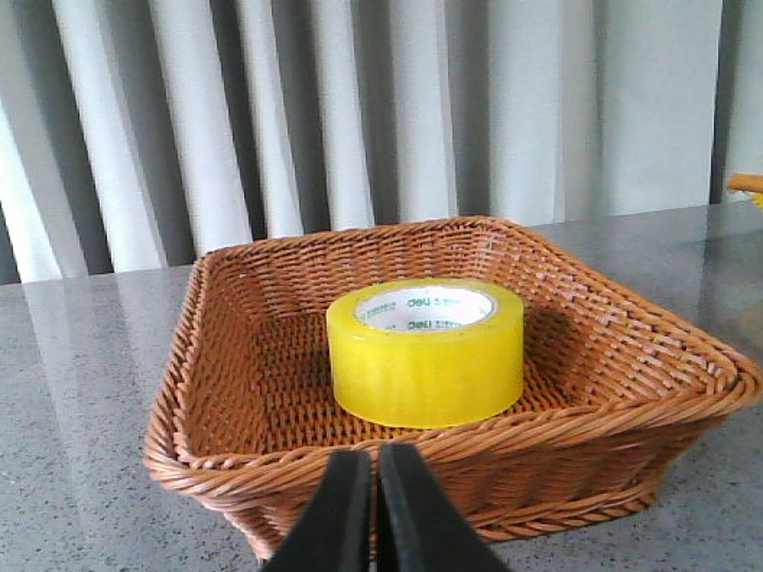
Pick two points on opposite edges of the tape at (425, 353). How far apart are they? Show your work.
True size: about 10.3 cm
Edges: (330, 353), (522, 353)
Size in the image = 522 - 330 = 192 px
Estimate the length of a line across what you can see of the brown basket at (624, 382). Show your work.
True size: about 24.0 cm
Edges: (156, 402), (746, 359)
Size in the image = sqrt((746 - 156)^2 + (402 - 359)^2) = 592 px
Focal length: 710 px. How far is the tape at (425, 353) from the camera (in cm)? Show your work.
Depth = focal length * true size / size in the image = 710 * 10.3 / 192 = 38.1 cm
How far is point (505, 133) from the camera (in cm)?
75.7
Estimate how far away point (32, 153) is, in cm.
68.9
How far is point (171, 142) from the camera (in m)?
0.740
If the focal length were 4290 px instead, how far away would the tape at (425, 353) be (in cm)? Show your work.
Depth = focal length * true size / size in the image = 4290 * 10.3 / 192 = 230.1 cm
